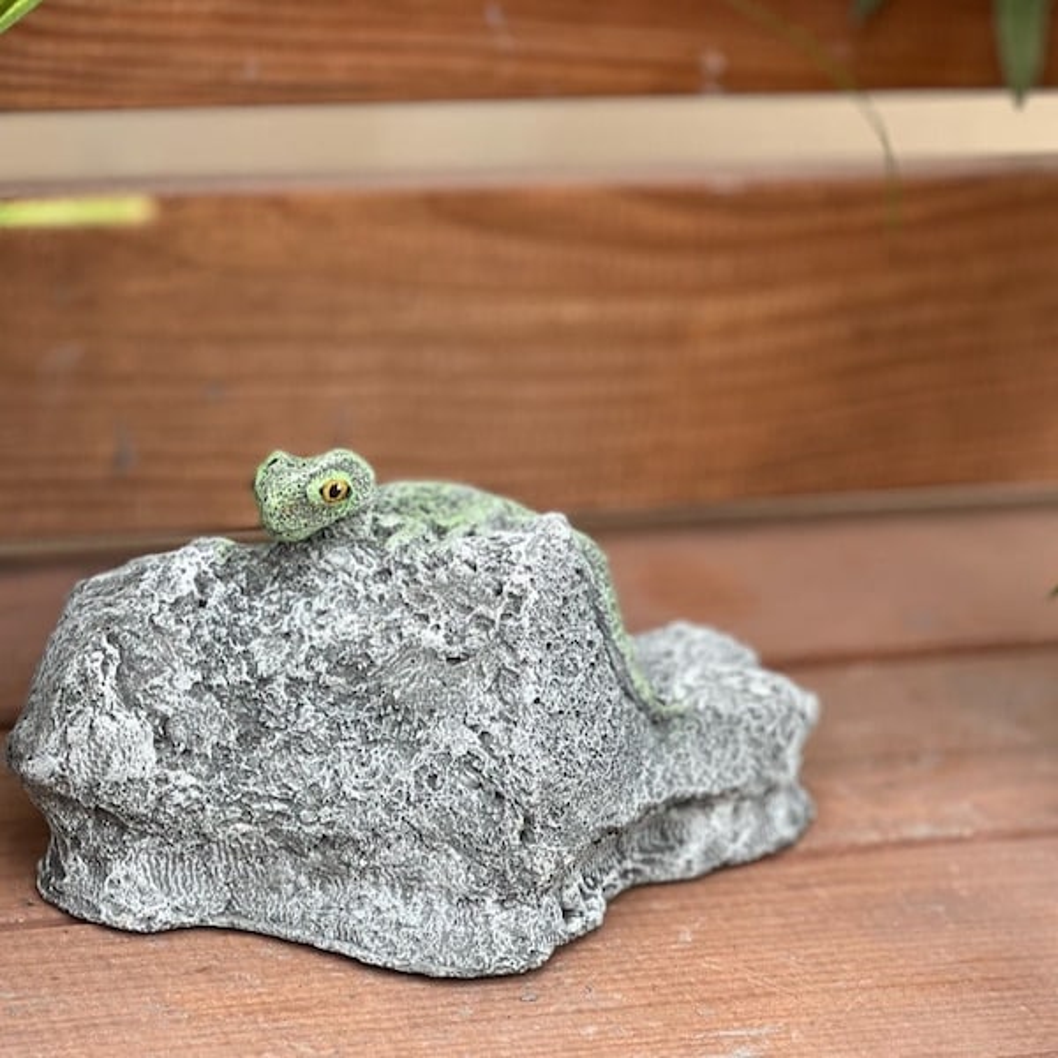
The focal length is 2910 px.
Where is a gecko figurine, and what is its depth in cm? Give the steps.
Position in the image: (424, 522)
Endpoints: (265, 462), (681, 709)
Size in pixels = √((681 − 265)² + (709 − 462)²) = 484 px
Real size ≈ 12.5 cm
Distance from the camera = focal length × real size / size in pixels = 2910 × 12.5 / 484 = 75.2 cm
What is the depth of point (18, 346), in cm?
94.7
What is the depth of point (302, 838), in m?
0.74
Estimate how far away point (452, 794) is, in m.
0.73
